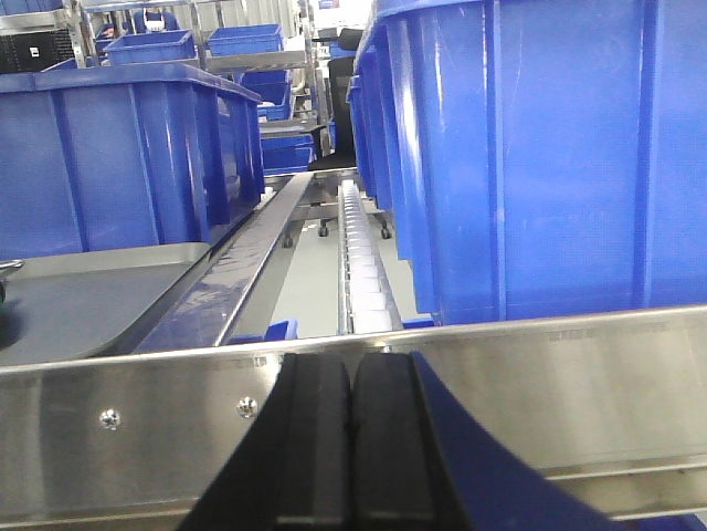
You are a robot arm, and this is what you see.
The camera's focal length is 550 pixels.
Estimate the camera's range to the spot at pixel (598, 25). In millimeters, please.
236
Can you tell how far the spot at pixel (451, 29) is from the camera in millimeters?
239
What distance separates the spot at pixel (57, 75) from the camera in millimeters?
434
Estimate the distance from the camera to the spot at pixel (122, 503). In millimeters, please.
233
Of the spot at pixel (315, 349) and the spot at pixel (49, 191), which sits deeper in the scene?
spot at pixel (49, 191)
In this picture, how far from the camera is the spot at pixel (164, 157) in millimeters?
459
